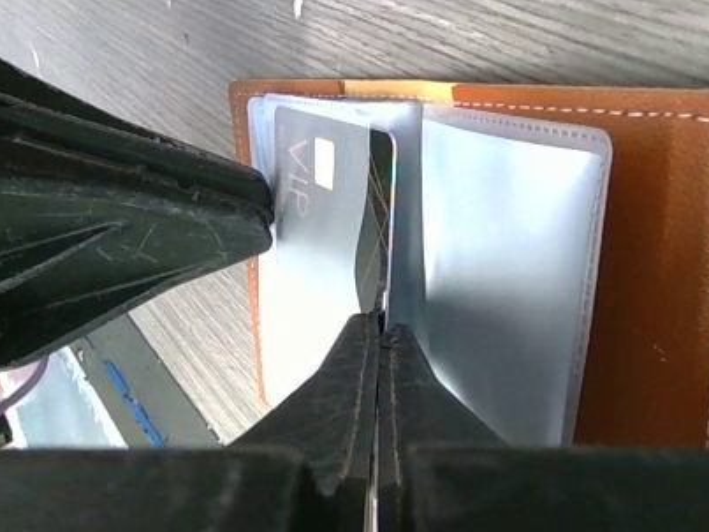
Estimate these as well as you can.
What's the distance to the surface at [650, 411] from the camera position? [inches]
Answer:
~3.9 in
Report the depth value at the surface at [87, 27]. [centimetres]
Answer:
~30.5 cm
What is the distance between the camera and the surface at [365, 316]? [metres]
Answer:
~0.144 m
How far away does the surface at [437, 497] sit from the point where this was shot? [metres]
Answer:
~0.033 m
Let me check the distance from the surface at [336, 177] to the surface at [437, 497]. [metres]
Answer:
~0.125 m
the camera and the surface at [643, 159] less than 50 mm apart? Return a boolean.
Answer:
false
